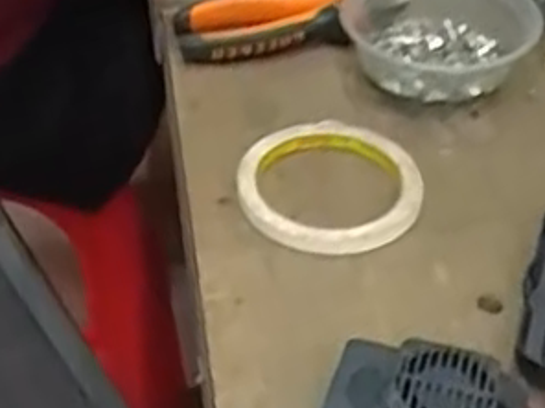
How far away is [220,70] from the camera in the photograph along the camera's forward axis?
63.8cm

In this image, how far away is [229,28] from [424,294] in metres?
0.233

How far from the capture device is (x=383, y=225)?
542 mm

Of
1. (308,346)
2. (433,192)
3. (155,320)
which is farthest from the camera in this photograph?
(155,320)

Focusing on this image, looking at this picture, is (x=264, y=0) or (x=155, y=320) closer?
(x=264, y=0)

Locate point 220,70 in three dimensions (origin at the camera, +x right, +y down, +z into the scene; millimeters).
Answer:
(-32, -82, 638)

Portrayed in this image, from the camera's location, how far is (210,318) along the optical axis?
19.73 inches

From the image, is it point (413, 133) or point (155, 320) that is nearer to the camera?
point (413, 133)

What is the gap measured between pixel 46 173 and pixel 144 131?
98 millimetres

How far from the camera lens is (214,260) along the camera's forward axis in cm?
52.9

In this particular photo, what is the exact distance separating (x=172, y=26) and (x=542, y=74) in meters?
0.239

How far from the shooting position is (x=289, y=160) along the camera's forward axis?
0.586m

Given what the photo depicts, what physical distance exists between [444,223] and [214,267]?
0.123m

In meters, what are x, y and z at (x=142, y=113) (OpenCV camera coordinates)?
(-0.109, -0.077, 0.878)

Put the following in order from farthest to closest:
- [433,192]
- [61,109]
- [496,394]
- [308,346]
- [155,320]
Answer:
1. [155,320]
2. [61,109]
3. [433,192]
4. [308,346]
5. [496,394]

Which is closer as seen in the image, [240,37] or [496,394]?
[496,394]

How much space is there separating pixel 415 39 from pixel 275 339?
23.4 centimetres

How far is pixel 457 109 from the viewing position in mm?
616

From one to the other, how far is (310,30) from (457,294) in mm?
216

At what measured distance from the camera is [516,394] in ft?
1.414

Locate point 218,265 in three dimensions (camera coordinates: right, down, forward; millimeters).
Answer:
(-27, 31, 526)

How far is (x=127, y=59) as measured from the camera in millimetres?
846

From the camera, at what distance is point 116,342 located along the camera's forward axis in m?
1.169
